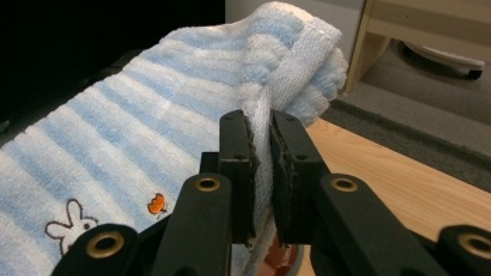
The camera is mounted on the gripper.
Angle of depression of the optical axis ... 40 degrees
